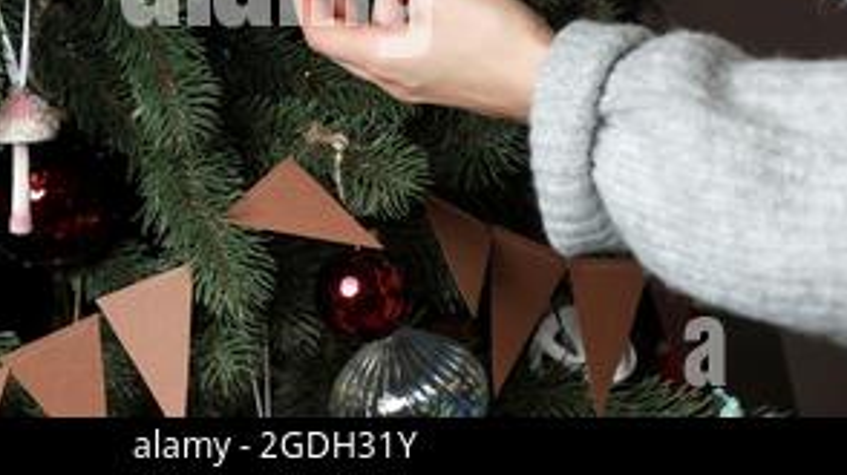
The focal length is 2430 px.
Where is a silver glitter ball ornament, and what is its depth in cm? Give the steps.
Pixel: (410, 378)
Opposite edges: (335, 381), (485, 375)
Size in pixels = √((485 - 335)² + (381 - 375)²) = 150 px
Actual size ≈ 8.8 cm
Depth = focal length × actual size / size in pixels = 2430 × 8.8 / 150 = 142.6 cm
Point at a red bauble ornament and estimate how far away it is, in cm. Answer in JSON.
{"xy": [61, 202], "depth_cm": 135.3}
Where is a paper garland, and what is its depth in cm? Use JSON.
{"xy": [329, 223], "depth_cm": 136.4}
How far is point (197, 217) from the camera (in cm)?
134.9
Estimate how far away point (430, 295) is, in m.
1.516
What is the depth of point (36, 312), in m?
1.507
